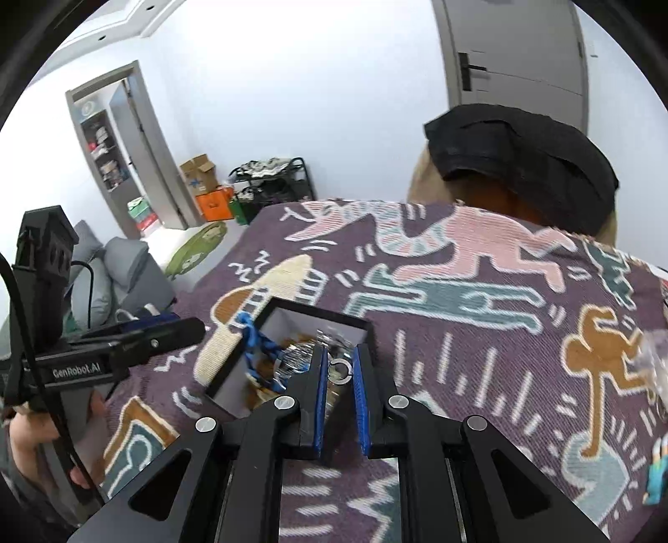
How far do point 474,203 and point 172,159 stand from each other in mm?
2677

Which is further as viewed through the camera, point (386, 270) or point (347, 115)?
point (347, 115)

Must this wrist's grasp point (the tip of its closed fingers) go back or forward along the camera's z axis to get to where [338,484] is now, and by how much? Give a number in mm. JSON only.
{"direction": "forward", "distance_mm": 30}

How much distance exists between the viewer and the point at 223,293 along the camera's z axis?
1.144 feet

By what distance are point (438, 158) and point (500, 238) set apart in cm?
24.0

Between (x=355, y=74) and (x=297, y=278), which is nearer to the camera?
(x=297, y=278)

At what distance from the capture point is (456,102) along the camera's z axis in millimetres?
1035

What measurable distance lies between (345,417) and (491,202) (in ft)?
1.775

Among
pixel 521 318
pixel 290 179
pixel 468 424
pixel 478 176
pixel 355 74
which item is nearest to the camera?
pixel 468 424

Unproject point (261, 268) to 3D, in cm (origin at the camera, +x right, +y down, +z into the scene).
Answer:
(-11.5, -2.8, 37.3)

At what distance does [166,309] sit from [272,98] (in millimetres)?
1589

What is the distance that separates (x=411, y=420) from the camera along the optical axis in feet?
0.222

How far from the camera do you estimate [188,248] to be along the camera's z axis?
84.47 inches

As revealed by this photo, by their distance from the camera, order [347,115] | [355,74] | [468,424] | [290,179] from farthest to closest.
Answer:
[290,179], [347,115], [355,74], [468,424]

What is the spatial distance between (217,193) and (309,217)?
215.1 cm

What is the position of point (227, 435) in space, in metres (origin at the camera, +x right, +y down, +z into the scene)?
(-0.034, 0.046, 0.065)

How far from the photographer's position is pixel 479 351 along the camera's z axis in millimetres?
214

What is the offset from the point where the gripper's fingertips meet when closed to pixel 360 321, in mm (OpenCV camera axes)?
(17, -10, 71)

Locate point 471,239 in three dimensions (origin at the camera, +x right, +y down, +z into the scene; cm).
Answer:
(18.5, -6.7, 32.0)

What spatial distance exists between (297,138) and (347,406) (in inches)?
72.59

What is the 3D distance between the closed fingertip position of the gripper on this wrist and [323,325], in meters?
0.101

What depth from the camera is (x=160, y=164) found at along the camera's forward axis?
1.966m

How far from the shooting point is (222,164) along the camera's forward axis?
1991 mm

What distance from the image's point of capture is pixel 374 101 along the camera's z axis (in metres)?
1.227

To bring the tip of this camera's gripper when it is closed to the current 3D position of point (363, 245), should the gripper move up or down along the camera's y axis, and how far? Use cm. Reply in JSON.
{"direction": "up", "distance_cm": 9.7}

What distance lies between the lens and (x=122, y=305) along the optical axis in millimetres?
1053

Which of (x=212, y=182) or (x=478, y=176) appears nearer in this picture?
(x=478, y=176)
